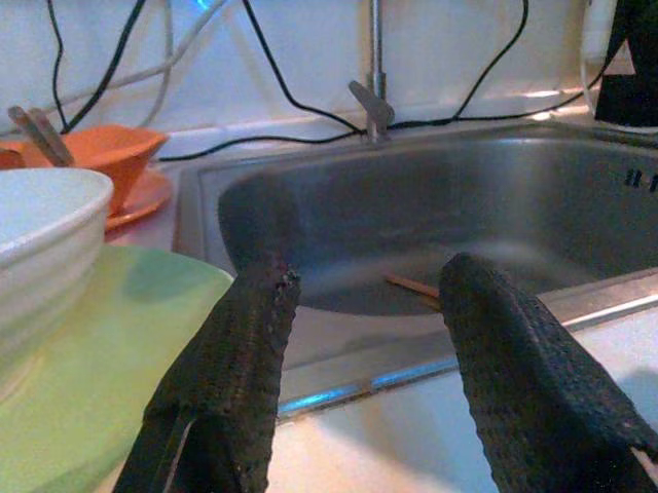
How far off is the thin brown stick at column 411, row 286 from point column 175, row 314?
approximately 15.5 in
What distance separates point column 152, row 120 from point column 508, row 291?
approximately 21.0 in
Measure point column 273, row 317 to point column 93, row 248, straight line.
approximately 4.2 in
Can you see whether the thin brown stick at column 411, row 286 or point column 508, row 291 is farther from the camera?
the thin brown stick at column 411, row 286
